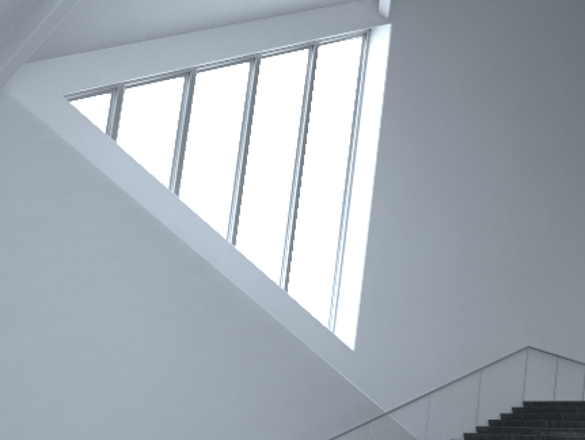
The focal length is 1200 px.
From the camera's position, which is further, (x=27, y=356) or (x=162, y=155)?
(x=162, y=155)

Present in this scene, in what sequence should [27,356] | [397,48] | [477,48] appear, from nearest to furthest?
[27,356], [397,48], [477,48]

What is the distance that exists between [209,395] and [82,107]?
15.0 feet

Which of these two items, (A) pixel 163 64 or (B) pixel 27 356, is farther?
(A) pixel 163 64

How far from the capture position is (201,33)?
59.8 ft

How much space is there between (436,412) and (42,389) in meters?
8.45

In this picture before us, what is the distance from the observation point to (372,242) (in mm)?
20731

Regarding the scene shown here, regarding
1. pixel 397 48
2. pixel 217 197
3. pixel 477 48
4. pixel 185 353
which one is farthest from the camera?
pixel 477 48

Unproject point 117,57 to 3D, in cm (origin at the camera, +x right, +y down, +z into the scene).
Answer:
(-245, -226, 1707)

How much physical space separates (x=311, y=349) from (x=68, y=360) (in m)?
4.72

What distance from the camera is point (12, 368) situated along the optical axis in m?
15.5

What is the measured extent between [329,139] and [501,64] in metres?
4.81

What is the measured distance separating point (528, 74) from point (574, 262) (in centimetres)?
414

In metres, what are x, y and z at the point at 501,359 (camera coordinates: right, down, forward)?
(4.07, 2.71, 23.24)

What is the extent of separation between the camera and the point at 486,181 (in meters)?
23.3

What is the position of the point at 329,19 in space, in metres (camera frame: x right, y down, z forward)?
(0.62, -3.33, 20.30)

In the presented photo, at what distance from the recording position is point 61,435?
52.3 ft

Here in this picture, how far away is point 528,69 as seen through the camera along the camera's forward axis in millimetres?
24568

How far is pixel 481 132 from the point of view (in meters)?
23.3

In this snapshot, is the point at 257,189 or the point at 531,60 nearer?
the point at 257,189

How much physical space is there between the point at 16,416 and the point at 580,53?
615 inches

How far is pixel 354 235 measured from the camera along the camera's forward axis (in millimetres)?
20845

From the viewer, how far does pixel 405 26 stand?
2176 cm
